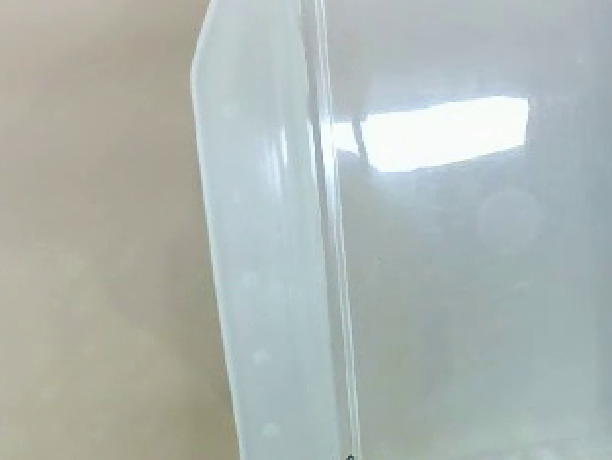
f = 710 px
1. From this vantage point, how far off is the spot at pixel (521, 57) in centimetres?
The depth of the spot at pixel (521, 57) is 16.4 centimetres.
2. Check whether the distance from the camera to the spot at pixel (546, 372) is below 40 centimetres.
Yes.
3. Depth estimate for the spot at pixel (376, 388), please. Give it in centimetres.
The camera is separated from the spot at pixel (376, 388) by 18.0 centimetres.
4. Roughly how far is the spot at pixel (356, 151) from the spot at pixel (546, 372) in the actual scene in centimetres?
distance from the spot at pixel (356, 151) to the spot at pixel (546, 372) is roughly 7.8 centimetres
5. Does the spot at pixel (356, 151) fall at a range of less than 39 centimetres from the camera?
Yes.
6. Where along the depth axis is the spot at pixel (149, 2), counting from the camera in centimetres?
Along the camera's viewing axis, the spot at pixel (149, 2) is 17.1 centimetres out.
